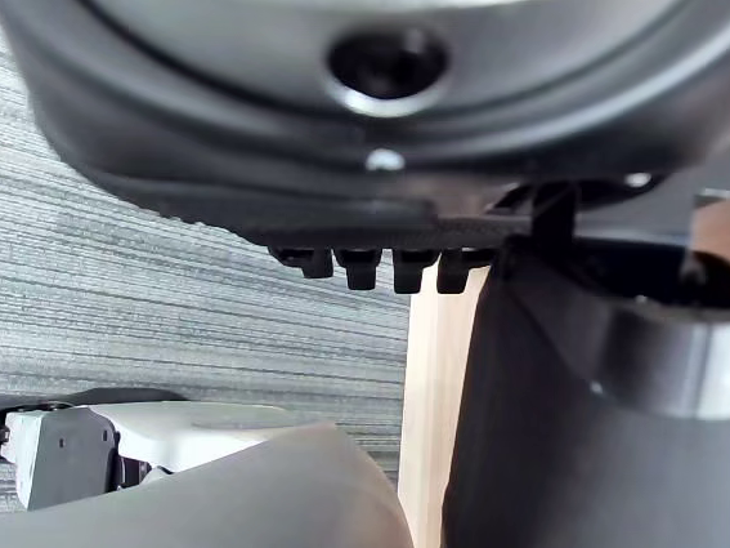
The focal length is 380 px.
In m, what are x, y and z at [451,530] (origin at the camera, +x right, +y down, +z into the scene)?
(0.015, 0.044, 0.062)

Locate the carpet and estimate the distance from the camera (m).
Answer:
(159, 303), 0.455 m

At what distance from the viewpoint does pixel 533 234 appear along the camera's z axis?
2.46 inches

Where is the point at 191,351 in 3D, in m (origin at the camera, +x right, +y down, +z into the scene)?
(-0.204, 0.093, 0.466)

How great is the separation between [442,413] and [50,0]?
0.584 meters

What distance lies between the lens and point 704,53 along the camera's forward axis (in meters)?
0.040

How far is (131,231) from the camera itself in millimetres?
458

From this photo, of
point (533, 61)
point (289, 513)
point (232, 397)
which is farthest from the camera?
point (232, 397)

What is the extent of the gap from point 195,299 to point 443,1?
0.493 metres

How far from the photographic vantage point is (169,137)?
1.94 inches

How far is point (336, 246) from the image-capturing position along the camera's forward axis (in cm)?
9.0

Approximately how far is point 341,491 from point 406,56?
73mm

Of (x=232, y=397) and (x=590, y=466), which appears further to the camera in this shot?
(x=232, y=397)

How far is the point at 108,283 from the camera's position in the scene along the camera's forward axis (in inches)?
17.05

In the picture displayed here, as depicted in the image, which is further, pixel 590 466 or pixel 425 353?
pixel 425 353

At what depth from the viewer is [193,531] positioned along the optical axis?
0.056m

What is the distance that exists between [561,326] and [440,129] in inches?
1.10

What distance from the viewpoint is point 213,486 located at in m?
0.067
